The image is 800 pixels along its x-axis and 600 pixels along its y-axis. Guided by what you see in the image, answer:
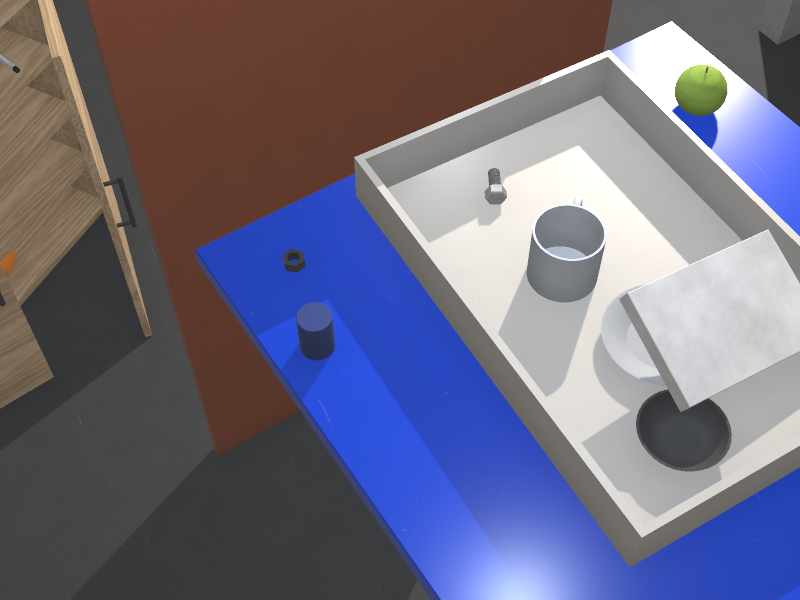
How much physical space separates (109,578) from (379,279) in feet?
2.976

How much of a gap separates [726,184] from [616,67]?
0.235m

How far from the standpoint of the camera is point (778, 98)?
8.757 feet

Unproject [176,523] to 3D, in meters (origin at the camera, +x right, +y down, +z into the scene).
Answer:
(-0.405, 0.405, 2.034)

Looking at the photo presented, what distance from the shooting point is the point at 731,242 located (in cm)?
143.4

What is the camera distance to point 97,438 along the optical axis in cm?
213.8

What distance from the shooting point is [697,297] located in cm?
127.9

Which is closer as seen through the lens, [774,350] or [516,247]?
[774,350]

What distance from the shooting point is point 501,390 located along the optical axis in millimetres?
1303

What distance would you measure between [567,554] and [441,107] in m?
0.811

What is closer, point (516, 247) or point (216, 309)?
point (516, 247)

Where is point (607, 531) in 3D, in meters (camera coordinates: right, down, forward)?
(0.221, 0.246, 1.193)

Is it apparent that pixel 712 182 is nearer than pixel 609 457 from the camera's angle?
No

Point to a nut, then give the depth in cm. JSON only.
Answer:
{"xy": [291, 256], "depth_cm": 142.1}

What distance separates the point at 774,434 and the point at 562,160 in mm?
470

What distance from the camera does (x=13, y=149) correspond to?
2163 millimetres

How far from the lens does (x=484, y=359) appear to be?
131.0cm

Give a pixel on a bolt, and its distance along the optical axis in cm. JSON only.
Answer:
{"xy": [495, 188], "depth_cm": 145.7}

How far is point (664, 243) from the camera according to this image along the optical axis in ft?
4.703
